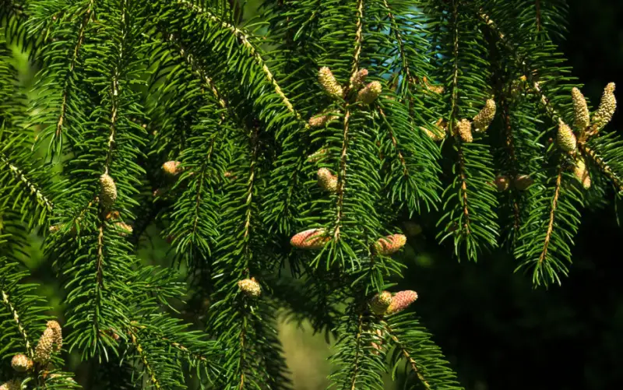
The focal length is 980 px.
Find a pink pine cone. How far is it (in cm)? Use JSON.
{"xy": [310, 239], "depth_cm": 56.2}
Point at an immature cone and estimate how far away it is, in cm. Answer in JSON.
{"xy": [605, 107], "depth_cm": 59.9}
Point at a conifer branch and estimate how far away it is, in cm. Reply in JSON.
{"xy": [551, 217], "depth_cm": 60.7}
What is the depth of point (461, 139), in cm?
62.2
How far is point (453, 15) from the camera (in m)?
0.646
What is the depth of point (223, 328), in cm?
62.6
